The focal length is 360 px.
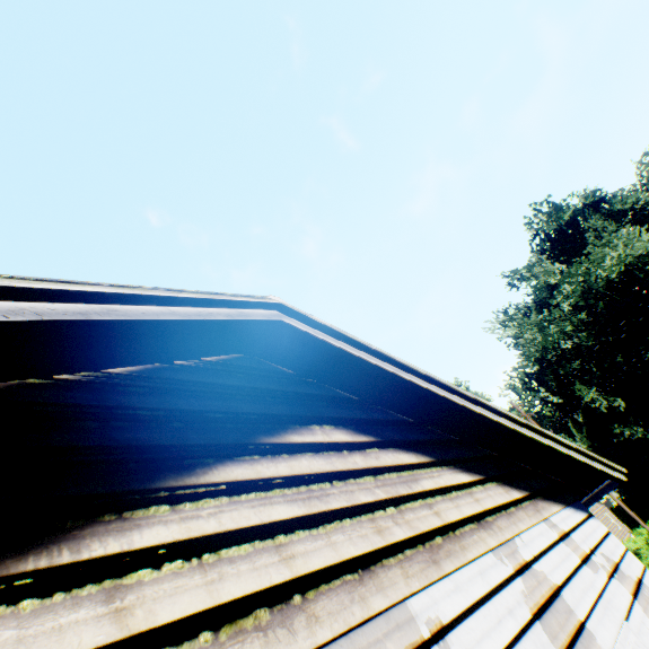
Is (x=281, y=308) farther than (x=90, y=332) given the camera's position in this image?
Yes

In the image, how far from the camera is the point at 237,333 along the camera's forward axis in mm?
3062

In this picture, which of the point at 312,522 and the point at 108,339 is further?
the point at 312,522

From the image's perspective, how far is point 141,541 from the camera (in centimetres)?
161

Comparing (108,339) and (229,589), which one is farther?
(108,339)

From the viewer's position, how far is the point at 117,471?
5.88 ft

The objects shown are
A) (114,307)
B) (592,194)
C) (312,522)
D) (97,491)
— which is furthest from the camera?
(592,194)

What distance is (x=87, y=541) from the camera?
58.6 inches

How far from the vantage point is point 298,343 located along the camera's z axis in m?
3.49

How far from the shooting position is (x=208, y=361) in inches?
116

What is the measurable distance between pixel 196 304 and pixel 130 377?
0.64 metres

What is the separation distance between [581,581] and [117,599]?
427cm

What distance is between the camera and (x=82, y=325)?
175 cm

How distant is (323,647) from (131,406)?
1.59 meters

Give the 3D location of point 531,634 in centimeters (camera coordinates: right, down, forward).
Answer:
(144, 218, 266)

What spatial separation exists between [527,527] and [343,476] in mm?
2475

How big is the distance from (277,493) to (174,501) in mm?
665

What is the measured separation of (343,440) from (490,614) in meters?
1.50

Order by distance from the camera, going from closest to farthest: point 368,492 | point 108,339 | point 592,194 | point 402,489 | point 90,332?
1. point 90,332
2. point 108,339
3. point 368,492
4. point 402,489
5. point 592,194

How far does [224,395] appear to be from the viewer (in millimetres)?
2729

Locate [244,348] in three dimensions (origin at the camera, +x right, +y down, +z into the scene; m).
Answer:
(-0.75, 0.22, 3.32)

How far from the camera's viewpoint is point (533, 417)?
75.5 metres

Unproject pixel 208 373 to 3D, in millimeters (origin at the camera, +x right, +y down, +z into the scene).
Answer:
(-926, 387, 2830)
